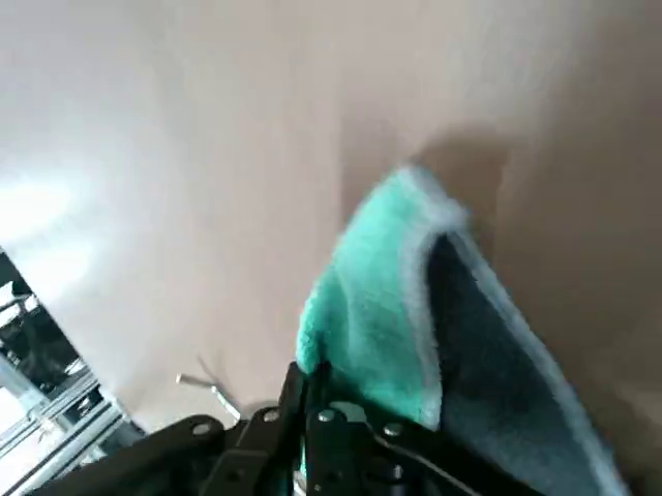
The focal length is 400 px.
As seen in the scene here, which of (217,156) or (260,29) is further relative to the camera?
(217,156)

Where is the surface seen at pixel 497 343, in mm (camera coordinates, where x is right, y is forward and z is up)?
(48, 117, -26)

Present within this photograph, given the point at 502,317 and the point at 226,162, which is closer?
the point at 502,317

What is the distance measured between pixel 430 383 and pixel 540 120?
7.6cm

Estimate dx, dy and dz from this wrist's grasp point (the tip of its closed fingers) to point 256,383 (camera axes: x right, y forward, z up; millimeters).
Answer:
(-42, 104, -34)

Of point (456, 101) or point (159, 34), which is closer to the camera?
point (456, 101)

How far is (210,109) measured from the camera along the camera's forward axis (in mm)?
141

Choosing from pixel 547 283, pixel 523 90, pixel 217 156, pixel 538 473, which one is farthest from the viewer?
pixel 217 156

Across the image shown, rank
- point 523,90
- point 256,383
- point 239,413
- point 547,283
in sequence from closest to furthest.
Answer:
1. point 523,90
2. point 547,283
3. point 256,383
4. point 239,413

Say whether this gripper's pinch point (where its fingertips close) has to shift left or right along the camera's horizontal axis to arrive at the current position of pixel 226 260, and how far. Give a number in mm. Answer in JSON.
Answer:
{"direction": "left", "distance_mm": 43}

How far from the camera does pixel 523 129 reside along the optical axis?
88 mm

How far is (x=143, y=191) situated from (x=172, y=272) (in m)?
0.055

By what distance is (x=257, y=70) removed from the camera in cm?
12.0

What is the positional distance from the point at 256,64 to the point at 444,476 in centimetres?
11.9

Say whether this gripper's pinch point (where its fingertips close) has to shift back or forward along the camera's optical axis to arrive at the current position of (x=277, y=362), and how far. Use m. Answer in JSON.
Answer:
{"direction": "forward", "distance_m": 0.067}

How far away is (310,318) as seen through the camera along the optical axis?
13.8cm

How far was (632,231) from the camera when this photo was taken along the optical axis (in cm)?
8.6

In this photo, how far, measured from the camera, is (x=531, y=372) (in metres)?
0.116

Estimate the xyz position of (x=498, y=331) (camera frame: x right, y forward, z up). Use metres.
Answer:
(0.048, 0.115, -0.022)

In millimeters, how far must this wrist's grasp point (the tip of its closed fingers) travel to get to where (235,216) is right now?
75

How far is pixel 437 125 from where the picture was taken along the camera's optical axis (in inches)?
3.87

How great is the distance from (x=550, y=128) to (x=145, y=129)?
0.156 m

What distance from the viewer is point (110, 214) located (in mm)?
244

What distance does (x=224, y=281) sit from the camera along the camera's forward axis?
0.207 metres

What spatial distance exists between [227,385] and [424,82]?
0.862ft

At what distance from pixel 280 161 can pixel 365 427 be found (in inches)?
3.42

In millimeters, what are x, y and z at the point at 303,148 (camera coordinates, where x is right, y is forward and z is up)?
(-9, 127, 33)
